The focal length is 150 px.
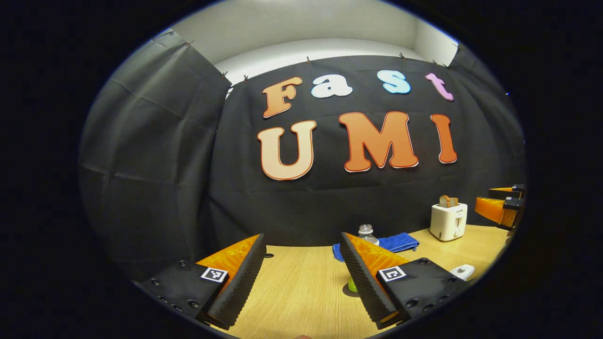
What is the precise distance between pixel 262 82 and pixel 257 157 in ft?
2.270

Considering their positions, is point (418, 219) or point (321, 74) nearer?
point (418, 219)

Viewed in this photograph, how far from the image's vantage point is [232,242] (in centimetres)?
66.2

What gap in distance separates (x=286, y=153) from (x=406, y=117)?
1.998 ft

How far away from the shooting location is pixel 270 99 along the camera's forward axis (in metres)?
0.831

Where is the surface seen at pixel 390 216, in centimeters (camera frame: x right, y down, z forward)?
(36.7, 20.4, 51.9)

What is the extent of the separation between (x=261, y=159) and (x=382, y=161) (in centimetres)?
53.8

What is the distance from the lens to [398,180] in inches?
20.47

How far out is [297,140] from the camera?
2.181ft

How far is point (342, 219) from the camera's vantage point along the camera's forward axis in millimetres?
554

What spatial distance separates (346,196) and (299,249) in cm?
31.4

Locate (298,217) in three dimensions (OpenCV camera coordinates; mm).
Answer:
(-13, 207, 589)

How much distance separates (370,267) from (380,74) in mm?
1063

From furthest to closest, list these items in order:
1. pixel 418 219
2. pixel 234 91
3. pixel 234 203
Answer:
pixel 234 91, pixel 234 203, pixel 418 219

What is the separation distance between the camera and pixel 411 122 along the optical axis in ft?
1.718

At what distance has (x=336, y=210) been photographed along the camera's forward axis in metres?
0.559

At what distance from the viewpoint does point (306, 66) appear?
0.823 m

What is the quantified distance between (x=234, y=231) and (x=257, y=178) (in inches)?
13.63

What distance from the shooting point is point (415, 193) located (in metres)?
0.500

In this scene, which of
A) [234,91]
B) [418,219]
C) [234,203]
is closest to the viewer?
[418,219]

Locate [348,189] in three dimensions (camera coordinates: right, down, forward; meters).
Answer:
(0.179, 0.074, 0.555)

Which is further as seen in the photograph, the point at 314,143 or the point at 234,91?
the point at 234,91
